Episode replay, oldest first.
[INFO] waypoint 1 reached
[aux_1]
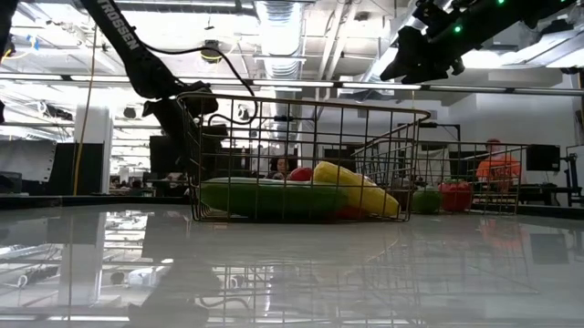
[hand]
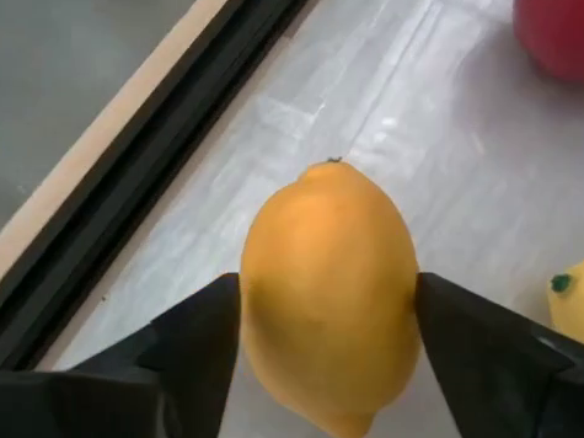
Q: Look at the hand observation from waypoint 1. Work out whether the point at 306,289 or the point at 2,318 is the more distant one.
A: the point at 2,318
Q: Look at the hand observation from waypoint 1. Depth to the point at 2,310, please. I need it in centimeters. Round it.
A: about 14 cm
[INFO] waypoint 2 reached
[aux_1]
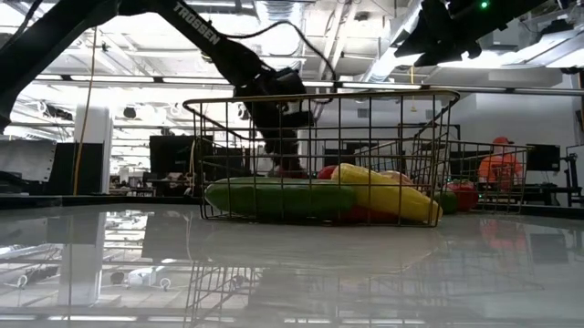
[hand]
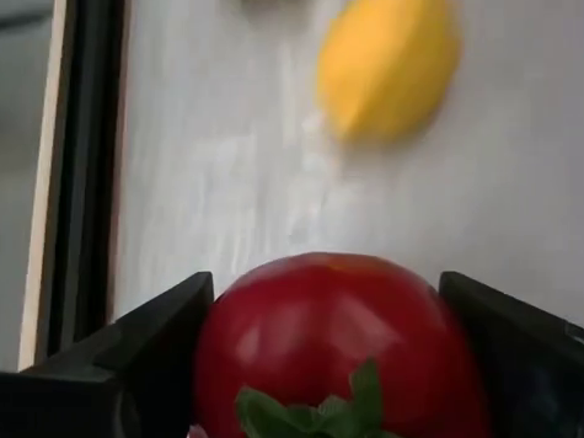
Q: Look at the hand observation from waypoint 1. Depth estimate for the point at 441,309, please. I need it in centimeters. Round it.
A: about 9 cm
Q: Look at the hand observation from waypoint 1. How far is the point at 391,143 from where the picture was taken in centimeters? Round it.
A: about 17 cm
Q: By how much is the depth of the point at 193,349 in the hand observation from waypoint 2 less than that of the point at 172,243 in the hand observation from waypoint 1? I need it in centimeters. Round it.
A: 7 cm
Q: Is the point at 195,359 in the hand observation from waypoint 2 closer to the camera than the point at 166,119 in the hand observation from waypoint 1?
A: yes
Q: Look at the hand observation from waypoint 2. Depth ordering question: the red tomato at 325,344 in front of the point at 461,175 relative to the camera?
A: yes
